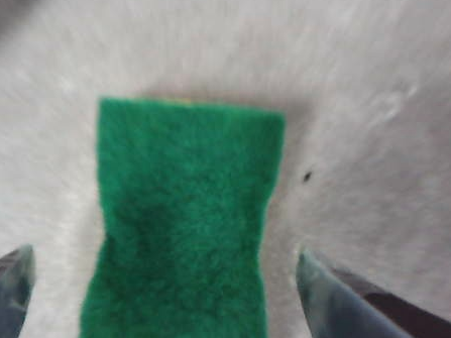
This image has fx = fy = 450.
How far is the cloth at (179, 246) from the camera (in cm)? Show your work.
Actual size ≈ 5.7 cm
Edge pixels: (102, 242), (259, 252)
Size in the image = sqrt((259 - 102)^2 + (252 - 242)^2) = 157 px
Distance = focal length * actual size / size in the image = 450 * 5.7 / 157 = 16.3 cm
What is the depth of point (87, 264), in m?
0.20
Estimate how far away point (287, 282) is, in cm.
19.1
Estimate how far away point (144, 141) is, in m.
0.17
